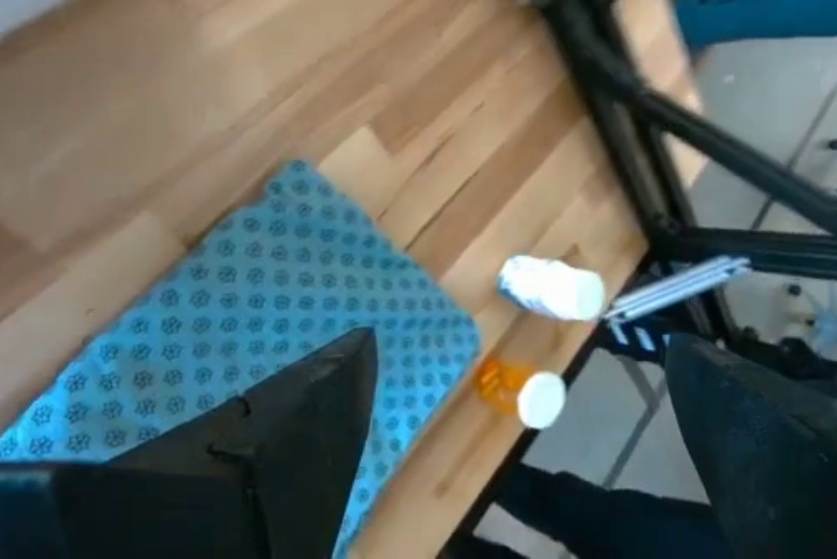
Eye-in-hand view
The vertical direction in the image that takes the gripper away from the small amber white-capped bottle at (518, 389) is up.
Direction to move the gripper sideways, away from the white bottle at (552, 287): left.
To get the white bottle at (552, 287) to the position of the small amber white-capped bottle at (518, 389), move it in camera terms 27 millimeters to the left, 82 millimeters down and 4 millimeters forward.
